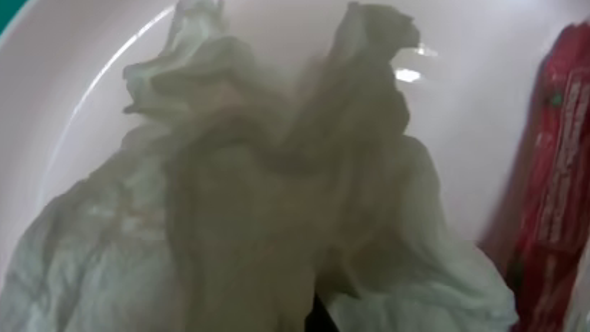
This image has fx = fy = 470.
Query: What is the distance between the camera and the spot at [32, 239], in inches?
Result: 4.4 in, roughly.
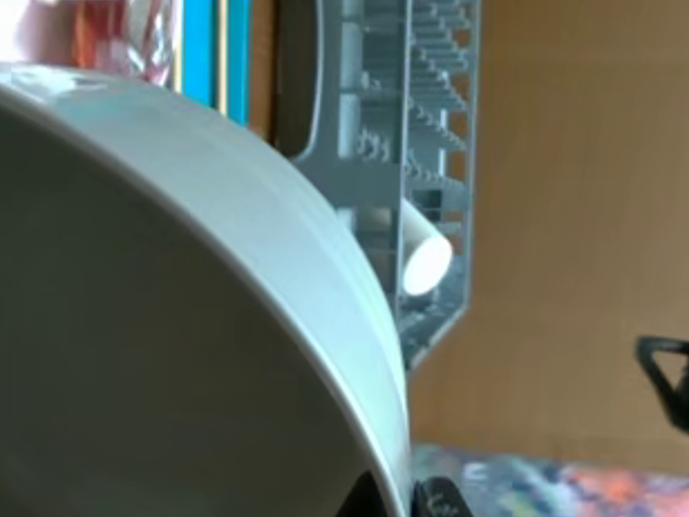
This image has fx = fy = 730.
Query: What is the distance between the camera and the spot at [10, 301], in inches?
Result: 5.6 in, roughly.
